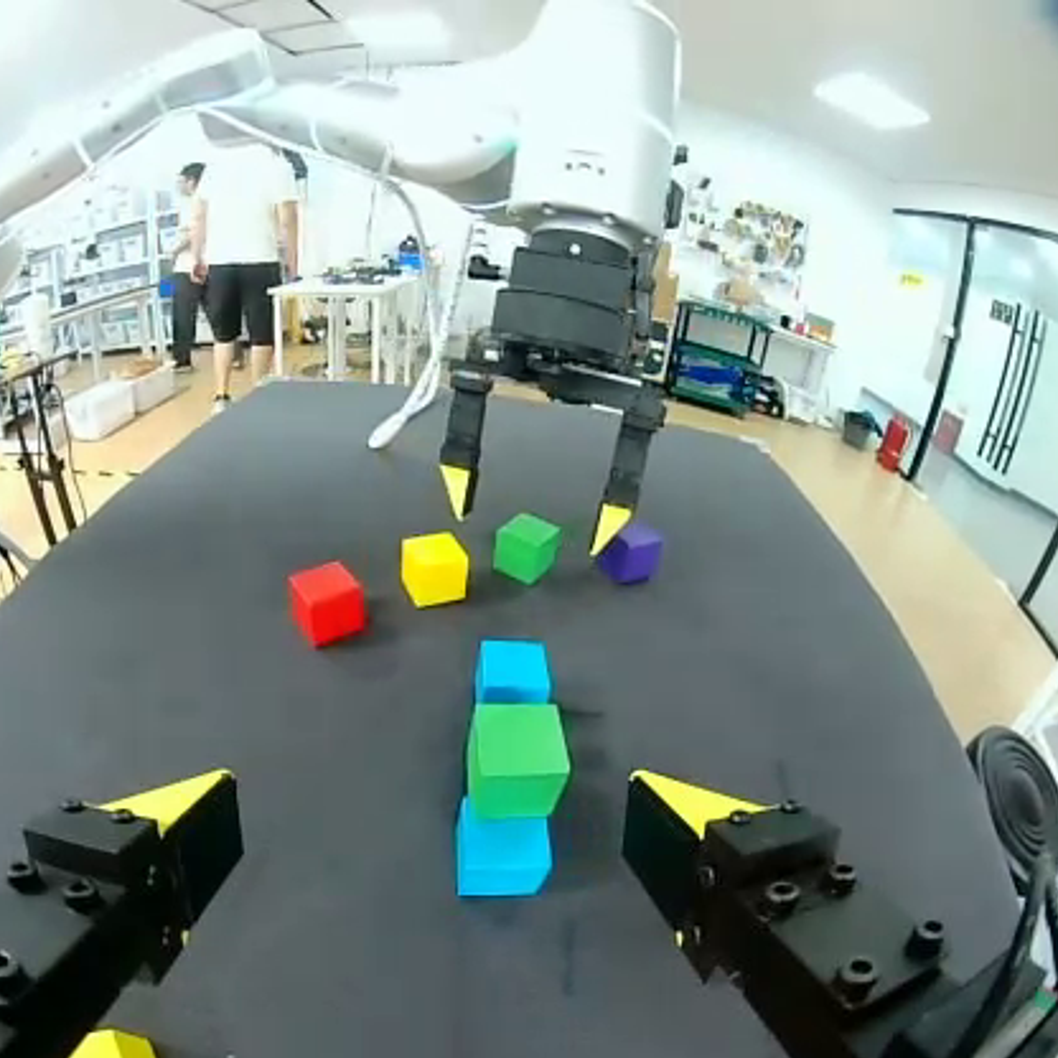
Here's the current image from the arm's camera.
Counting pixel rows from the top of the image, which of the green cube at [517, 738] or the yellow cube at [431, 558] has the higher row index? the green cube
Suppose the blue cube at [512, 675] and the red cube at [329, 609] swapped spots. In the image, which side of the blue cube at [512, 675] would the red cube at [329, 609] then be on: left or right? right
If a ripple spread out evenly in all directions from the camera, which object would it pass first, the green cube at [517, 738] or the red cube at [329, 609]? the green cube
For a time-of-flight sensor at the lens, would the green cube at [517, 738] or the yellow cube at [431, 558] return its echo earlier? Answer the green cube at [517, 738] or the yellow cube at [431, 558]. the green cube
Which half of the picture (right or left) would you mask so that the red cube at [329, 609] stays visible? right
